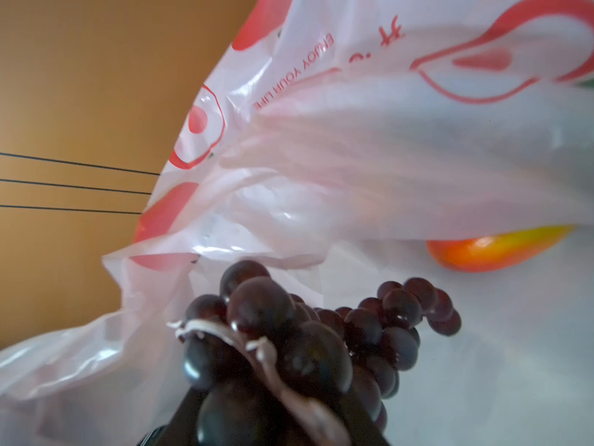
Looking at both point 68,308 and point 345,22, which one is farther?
point 68,308

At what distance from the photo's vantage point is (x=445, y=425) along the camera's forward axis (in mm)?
208

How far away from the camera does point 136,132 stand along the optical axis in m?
0.361

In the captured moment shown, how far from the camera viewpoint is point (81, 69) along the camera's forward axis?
0.296 m

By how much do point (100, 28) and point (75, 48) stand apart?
0.127 feet

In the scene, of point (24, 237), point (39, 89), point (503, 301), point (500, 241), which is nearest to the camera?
point (500, 241)

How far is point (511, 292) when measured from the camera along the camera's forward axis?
7.07 inches

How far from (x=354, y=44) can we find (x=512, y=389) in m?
0.232

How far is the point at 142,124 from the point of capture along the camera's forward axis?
36.0cm

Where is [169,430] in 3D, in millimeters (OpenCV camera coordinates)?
(-31, 47, 59)

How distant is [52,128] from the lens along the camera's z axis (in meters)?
0.307

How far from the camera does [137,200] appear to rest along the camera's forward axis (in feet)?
1.336

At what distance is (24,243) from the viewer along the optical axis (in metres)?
0.350

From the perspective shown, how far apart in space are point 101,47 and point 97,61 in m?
0.017

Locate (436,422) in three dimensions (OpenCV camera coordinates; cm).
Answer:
(11.0, 14.8, 21.3)

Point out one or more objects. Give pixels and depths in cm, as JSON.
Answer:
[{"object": "red-yellow mango", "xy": [486, 251], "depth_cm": 16.6}]

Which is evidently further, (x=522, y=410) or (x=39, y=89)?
(x=39, y=89)

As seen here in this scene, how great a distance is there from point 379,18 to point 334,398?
0.593 feet
